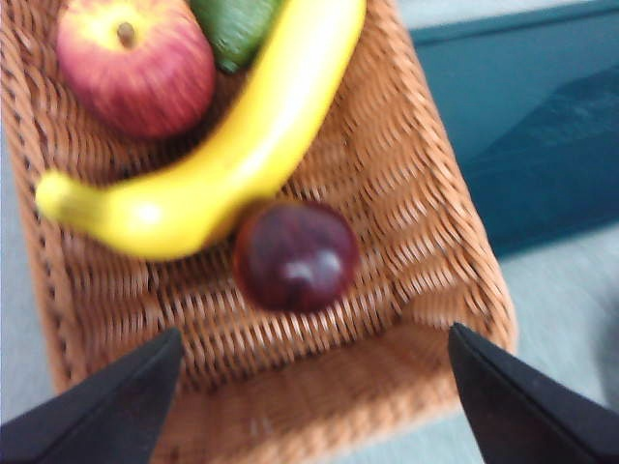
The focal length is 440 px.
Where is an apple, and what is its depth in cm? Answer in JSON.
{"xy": [136, 60], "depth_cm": 19.4}
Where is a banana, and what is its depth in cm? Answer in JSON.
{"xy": [166, 213], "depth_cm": 19.1}
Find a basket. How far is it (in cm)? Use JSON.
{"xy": [278, 387], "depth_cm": 21.5}
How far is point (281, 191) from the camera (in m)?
0.256
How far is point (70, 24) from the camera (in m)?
0.195
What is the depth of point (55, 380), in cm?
17.3
